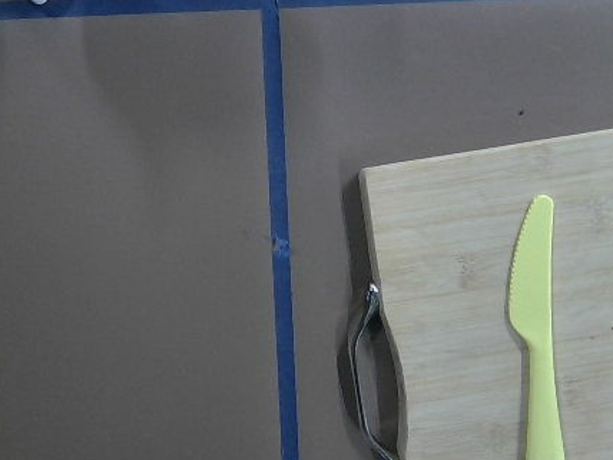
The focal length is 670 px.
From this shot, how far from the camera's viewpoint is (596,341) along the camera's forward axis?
376 millimetres

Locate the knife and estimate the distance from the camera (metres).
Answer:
(543, 410), 0.374 metres

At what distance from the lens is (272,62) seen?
36.5cm

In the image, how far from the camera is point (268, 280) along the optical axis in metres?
0.373

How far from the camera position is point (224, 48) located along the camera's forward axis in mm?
363

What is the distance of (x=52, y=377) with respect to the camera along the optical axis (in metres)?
0.368

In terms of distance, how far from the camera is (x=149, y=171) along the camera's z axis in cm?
36.4

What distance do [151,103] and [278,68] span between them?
0.239ft

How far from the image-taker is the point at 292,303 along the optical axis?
37.5cm

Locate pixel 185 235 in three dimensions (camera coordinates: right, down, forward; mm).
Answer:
(-67, 3, 368)

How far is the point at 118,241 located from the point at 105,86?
85 millimetres

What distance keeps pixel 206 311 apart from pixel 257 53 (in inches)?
5.73

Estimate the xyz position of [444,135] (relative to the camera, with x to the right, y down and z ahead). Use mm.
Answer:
(77, -53, 373)

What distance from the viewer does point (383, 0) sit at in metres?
0.366

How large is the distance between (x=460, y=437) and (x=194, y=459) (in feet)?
0.492
